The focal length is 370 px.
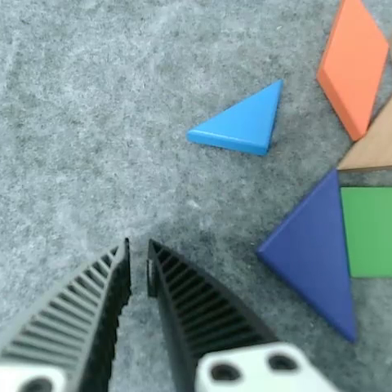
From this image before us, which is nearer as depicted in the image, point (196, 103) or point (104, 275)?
point (104, 275)

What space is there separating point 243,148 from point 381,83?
6.8cm

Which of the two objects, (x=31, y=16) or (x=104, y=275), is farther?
(x=31, y=16)

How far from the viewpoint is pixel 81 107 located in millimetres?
153

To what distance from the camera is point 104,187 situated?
0.486ft

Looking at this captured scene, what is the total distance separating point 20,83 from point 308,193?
4.99 inches

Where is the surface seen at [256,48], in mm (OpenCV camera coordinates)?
(26, -63, 163)

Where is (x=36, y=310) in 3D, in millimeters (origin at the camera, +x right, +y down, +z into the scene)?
(-39, 28, 88)

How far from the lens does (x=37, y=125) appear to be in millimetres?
150

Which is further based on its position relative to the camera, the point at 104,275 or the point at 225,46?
the point at 225,46

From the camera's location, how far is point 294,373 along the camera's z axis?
7.3 cm

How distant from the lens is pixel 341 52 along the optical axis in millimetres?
159

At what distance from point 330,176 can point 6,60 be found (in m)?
0.142

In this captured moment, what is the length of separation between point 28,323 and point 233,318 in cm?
4.9

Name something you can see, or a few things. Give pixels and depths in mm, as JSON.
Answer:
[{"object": "light blue triangle", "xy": [239, 126], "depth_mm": 148}]

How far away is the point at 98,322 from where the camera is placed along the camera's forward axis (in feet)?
0.285

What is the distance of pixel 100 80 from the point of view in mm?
155

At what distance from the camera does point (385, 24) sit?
0.168 meters
